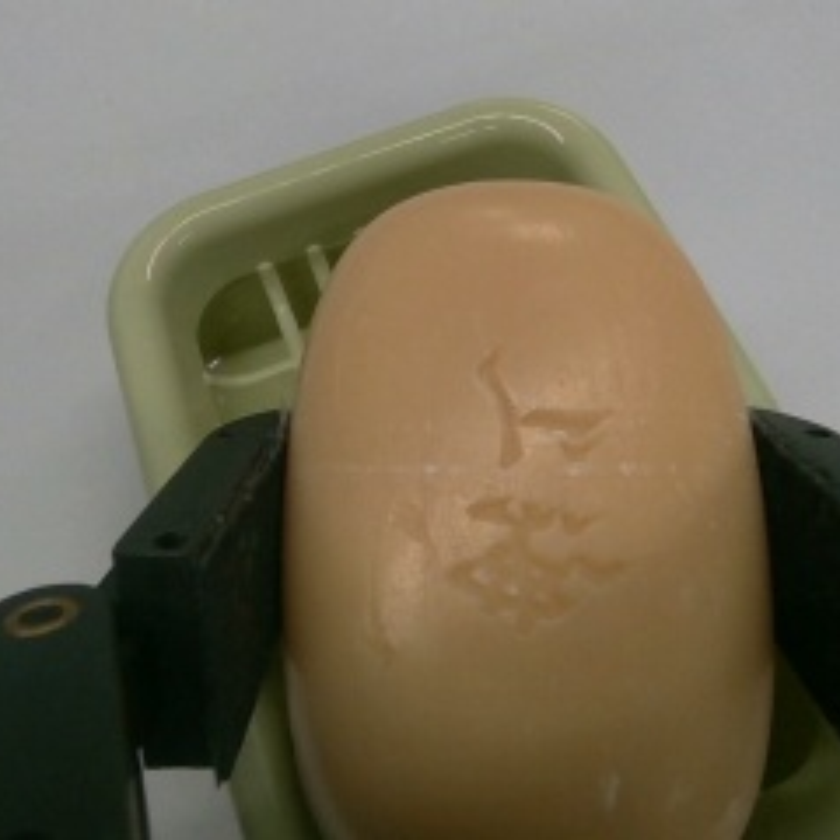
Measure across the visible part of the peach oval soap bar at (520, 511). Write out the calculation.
Real span ~ 4.9 cm
Edges: (288, 511), (757, 511)
Apparent span = 757 - 288 = 469 px
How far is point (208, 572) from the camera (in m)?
0.066
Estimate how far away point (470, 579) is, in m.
0.072
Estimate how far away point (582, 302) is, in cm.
8.2
